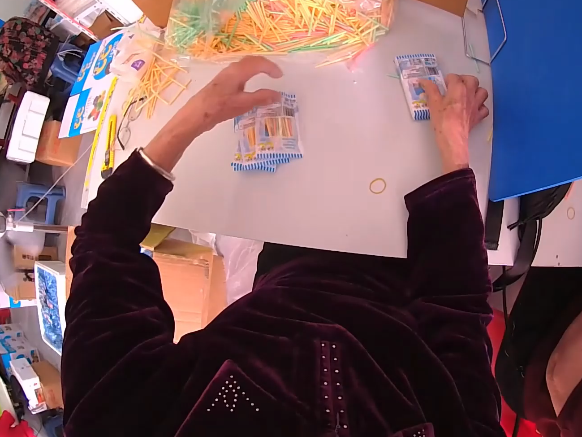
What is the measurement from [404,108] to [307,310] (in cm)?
30.3

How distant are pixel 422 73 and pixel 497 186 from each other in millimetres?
200

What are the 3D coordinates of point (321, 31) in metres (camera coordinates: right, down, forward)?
(0.051, -0.312, 0.383)

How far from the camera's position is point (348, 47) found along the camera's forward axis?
373 mm

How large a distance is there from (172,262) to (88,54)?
1.192 metres

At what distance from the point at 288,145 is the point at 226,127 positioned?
10.9 centimetres

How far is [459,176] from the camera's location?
0.889ft

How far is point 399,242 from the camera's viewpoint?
0.338 m

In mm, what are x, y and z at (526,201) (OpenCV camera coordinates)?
(327, -18, 277)

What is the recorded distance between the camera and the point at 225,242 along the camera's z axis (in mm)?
1139

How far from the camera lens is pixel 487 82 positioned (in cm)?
32.1

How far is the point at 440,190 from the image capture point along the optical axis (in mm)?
285

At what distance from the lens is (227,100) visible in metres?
0.264

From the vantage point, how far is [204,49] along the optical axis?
1.311 feet

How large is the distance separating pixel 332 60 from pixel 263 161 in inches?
7.75

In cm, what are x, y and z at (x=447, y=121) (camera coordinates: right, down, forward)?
(18.9, -11.4, 27.8)

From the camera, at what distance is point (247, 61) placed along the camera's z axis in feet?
0.988
